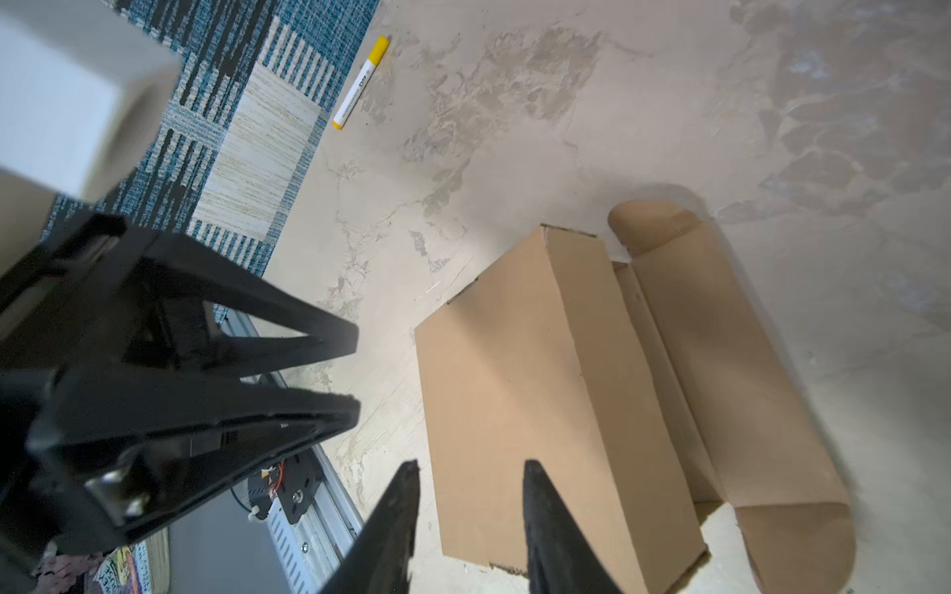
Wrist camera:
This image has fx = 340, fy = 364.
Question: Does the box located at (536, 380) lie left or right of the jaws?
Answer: Right.

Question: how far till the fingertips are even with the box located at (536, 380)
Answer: 2.6 inches.

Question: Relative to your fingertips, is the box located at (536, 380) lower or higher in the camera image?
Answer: Higher.

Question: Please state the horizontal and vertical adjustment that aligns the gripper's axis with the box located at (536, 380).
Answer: 1.3 inches to the right / 0.8 inches down.

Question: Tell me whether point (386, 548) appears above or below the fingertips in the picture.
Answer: Below.

